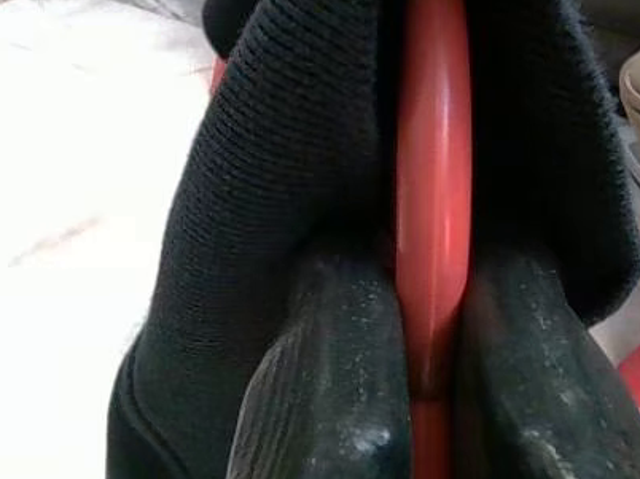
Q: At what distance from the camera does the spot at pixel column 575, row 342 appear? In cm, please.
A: 6.3cm
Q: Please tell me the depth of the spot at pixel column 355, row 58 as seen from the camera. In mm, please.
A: 69mm
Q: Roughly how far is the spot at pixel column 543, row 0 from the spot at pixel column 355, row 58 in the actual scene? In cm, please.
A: 2.1cm
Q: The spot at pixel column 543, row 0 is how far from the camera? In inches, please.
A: 2.5in
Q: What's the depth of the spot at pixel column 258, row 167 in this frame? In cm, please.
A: 7.9cm
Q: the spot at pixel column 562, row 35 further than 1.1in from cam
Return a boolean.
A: True
